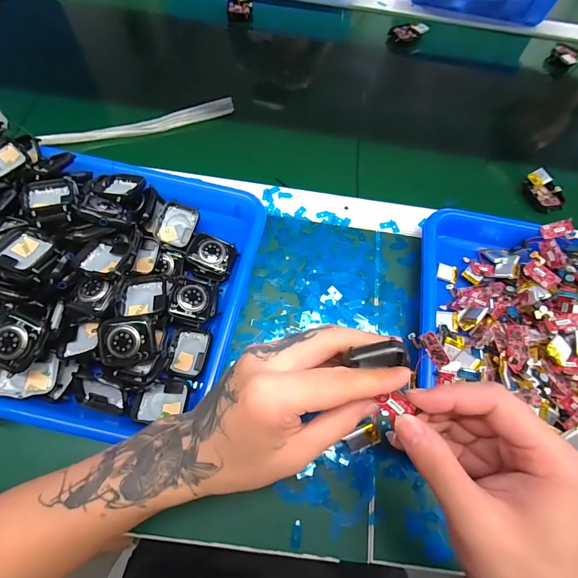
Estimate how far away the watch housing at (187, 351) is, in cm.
29.4
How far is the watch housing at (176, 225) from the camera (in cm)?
32.8
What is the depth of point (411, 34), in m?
0.510
